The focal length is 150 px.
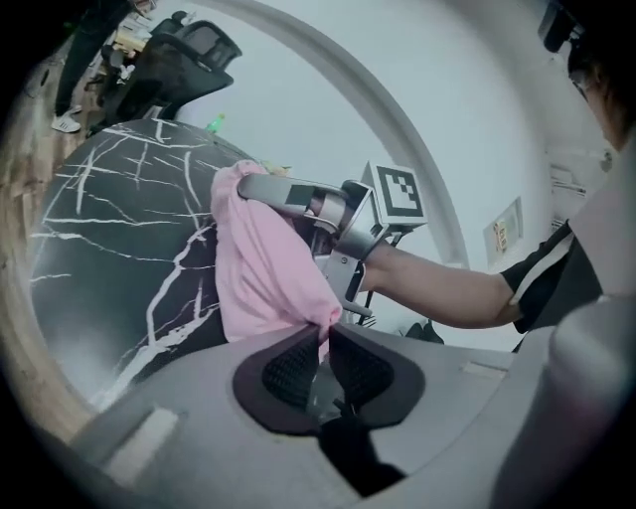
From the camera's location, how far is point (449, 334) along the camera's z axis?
1.063m

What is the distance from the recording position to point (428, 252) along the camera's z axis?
41.30 inches

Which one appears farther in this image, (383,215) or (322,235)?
(322,235)

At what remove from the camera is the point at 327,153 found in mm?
845

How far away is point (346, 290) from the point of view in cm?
13.6

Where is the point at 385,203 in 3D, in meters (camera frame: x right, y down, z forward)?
(0.057, -0.041, 0.124)

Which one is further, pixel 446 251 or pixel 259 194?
pixel 446 251

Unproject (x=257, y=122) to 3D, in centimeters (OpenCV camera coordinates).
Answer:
(-41.8, -84.3, 77.9)

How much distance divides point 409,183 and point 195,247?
28.0 cm

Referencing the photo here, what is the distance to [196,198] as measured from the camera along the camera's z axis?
213 millimetres

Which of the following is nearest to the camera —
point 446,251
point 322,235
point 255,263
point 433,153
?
point 255,263

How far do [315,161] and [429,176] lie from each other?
2.485 ft

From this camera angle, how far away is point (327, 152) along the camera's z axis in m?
0.843

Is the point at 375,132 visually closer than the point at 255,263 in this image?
No

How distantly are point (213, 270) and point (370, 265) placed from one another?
0.205 meters

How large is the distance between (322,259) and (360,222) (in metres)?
0.049

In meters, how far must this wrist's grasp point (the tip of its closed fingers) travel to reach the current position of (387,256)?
0.093

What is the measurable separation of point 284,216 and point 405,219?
0.369ft

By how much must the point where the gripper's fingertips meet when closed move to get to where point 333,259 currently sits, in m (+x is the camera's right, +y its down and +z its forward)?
(0.004, -0.044, 0.026)

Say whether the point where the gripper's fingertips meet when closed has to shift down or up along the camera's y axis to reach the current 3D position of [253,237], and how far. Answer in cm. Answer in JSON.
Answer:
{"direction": "up", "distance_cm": 6.4}

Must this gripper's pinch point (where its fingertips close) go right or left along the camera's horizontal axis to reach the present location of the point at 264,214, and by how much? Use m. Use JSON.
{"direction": "left", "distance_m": 0.058}

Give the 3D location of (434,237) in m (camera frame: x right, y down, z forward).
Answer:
(0.880, -0.096, 0.997)

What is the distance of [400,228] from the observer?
5.45 inches

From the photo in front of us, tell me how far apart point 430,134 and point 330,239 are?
0.989 meters

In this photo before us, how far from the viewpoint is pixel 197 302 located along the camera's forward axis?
0.461ft

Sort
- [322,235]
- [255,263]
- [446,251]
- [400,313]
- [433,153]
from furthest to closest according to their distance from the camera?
[400,313] → [446,251] → [433,153] → [322,235] → [255,263]

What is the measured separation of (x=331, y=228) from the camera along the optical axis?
0.140 m
